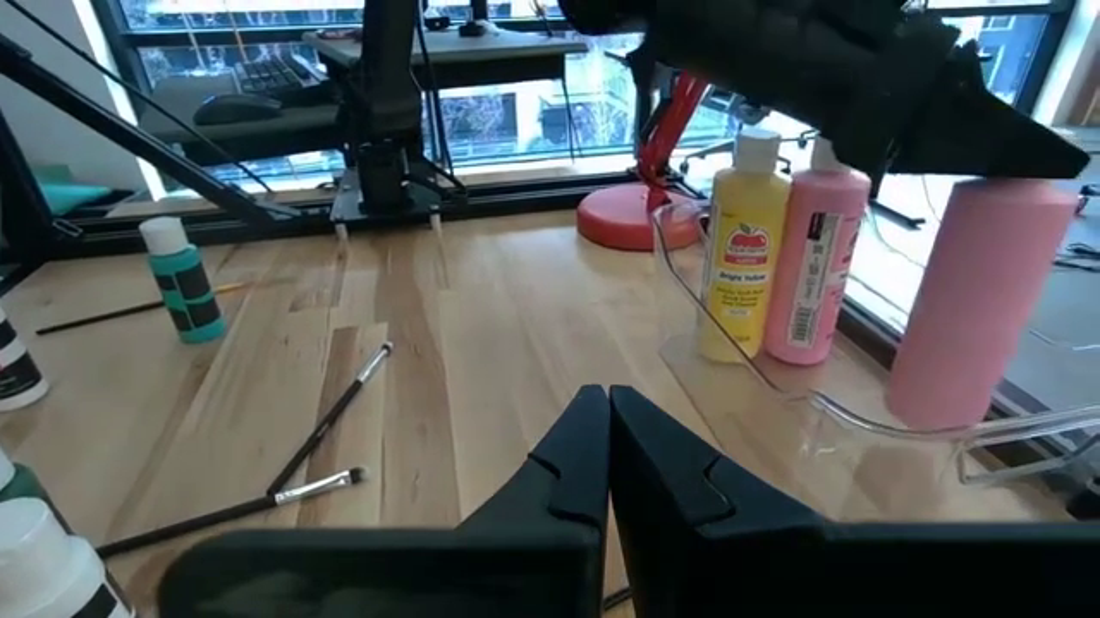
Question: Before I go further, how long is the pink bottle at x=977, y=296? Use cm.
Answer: 13.6

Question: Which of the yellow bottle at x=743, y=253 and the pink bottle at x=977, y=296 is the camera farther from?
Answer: yellow bottle

